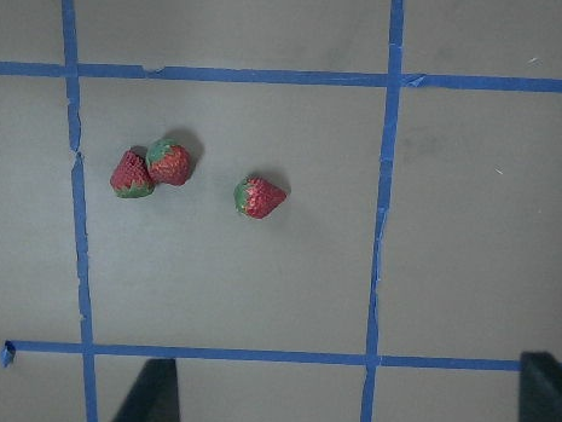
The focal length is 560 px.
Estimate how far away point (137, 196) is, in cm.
42.3
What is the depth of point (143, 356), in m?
0.480
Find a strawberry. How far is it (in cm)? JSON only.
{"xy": [256, 197], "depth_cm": 41.6}
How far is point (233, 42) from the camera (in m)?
0.415
